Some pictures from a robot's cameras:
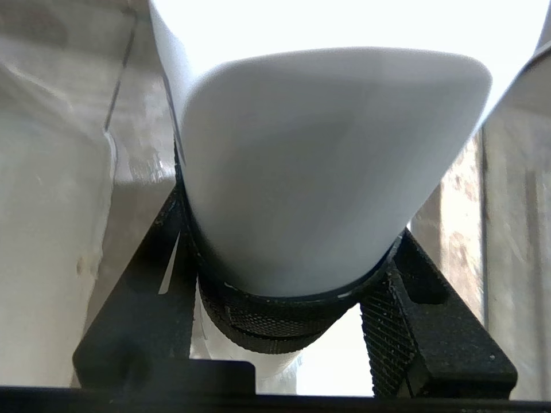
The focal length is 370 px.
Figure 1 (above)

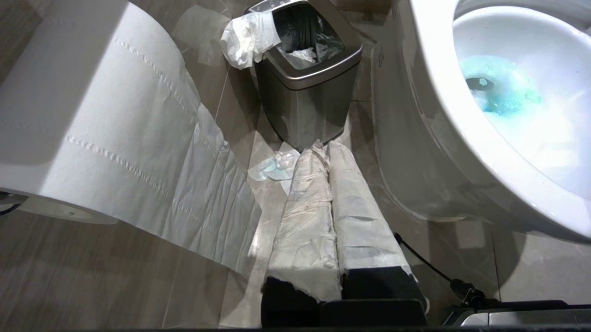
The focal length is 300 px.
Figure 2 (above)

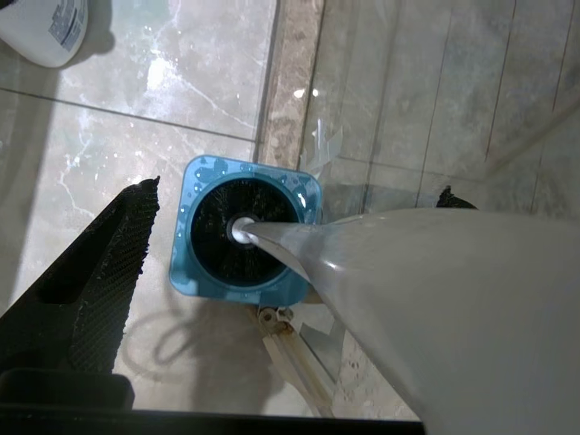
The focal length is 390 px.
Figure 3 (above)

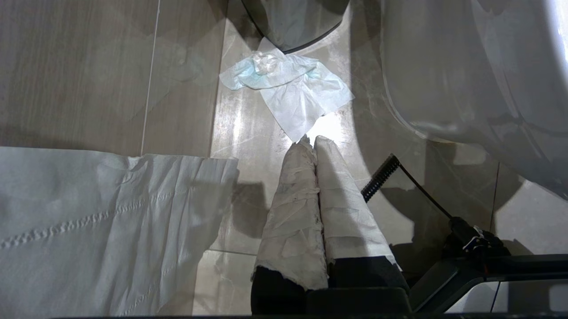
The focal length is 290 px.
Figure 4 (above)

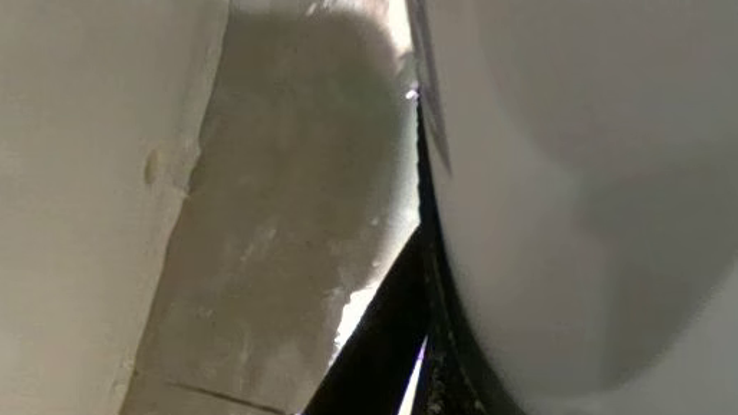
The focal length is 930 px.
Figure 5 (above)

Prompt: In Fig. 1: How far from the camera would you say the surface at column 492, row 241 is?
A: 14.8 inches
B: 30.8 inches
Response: A: 14.8 inches

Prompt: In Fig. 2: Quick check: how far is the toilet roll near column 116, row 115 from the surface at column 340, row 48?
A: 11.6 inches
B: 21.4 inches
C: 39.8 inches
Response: B: 21.4 inches

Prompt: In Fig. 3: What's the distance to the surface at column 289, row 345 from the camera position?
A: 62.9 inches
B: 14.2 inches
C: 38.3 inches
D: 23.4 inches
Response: B: 14.2 inches

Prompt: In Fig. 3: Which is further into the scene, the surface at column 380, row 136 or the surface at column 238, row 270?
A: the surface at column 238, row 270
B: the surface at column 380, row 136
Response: B: the surface at column 380, row 136

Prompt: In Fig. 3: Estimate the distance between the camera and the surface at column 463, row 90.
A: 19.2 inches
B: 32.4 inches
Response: A: 19.2 inches

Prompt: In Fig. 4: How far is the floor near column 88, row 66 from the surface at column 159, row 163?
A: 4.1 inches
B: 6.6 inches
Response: B: 6.6 inches

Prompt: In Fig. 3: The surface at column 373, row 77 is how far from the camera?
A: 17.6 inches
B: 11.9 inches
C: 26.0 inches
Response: A: 17.6 inches

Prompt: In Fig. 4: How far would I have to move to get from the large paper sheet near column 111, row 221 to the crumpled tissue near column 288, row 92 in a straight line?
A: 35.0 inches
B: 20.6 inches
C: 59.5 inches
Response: B: 20.6 inches

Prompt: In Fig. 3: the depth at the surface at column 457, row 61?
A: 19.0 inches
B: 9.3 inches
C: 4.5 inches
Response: A: 19.0 inches

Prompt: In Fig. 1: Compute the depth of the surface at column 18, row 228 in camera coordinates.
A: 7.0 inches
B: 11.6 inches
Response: B: 11.6 inches

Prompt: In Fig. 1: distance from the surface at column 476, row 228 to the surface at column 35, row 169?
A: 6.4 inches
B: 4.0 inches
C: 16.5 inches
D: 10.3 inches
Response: C: 16.5 inches

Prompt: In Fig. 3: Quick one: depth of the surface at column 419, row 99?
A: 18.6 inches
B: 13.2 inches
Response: A: 18.6 inches

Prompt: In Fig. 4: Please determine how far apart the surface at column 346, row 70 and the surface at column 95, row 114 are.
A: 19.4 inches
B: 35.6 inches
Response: A: 19.4 inches

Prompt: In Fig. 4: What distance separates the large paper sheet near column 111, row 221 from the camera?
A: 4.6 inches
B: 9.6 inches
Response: A: 4.6 inches

